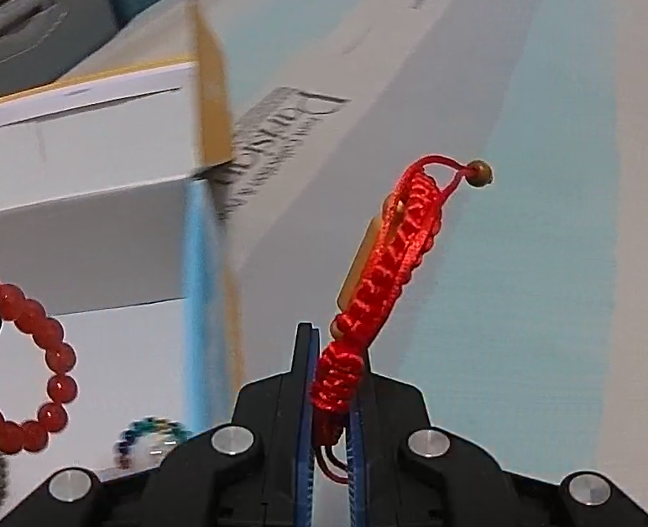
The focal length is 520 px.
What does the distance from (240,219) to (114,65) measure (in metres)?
0.462

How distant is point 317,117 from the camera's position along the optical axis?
22.91 inches

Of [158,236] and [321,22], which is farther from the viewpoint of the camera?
[321,22]

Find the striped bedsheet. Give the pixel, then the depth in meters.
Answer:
[616,213], 0.433 meters

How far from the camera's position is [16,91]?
2.487 feet

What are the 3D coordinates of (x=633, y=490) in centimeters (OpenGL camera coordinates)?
(19.5, -15.1, -26.5)

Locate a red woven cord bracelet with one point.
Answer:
[389,272]

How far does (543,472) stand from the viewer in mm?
288

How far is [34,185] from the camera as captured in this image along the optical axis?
1.737 ft

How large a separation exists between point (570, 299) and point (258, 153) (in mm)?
345

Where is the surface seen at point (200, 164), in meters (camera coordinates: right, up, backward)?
(-0.080, 0.063, -0.322)

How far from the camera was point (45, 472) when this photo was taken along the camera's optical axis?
31.4 centimetres

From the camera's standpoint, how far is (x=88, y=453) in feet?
1.061

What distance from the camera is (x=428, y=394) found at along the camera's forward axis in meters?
0.337

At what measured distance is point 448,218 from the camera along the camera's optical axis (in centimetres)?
44.7

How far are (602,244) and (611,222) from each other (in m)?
0.034

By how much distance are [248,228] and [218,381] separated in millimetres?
209

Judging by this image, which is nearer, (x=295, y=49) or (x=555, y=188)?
(x=555, y=188)

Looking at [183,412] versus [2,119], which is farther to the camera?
[2,119]
